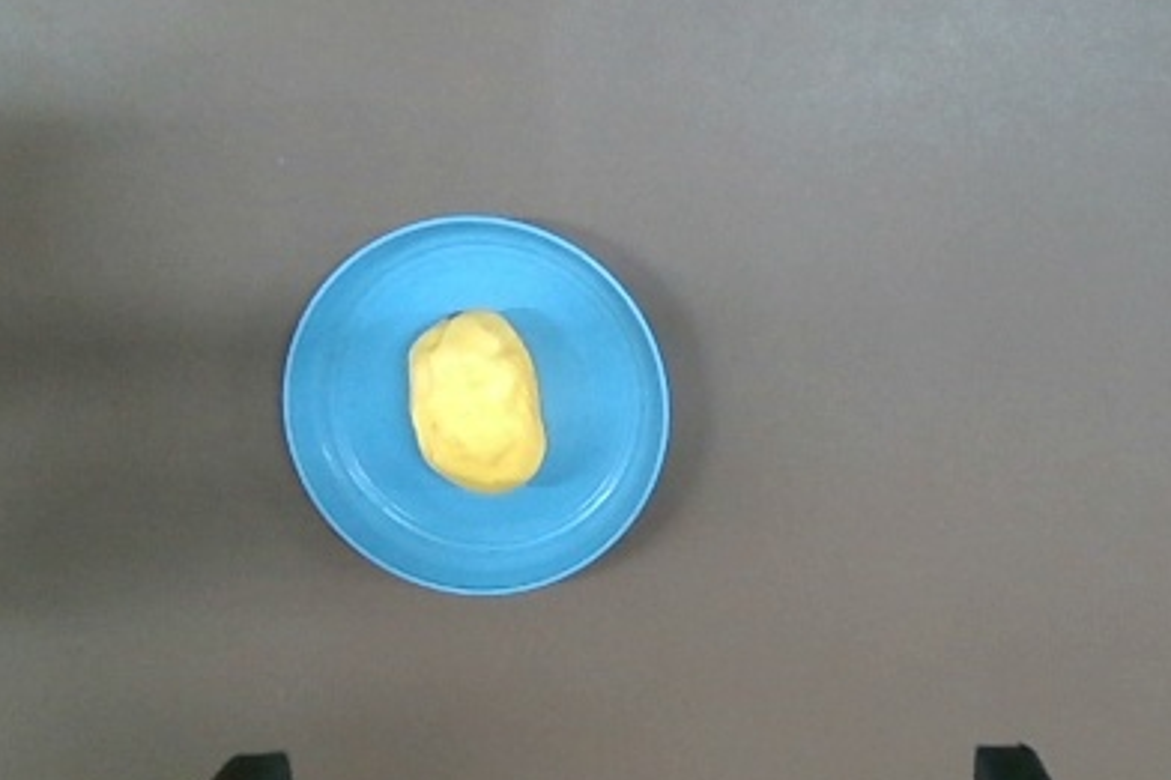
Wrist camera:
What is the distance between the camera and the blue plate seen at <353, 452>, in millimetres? I'd say 604 millimetres.
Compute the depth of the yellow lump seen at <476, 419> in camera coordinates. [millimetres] I'd say 554 millimetres.
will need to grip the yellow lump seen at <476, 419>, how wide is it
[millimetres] Probably around 63 millimetres.
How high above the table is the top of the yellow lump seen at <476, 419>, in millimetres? It reaches 57 millimetres.
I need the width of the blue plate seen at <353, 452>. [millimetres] It's about 196 millimetres across.
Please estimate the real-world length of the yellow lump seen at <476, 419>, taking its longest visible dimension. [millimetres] That's around 88 millimetres.
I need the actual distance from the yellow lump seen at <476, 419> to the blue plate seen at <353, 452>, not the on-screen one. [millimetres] Best guess: 92 millimetres.
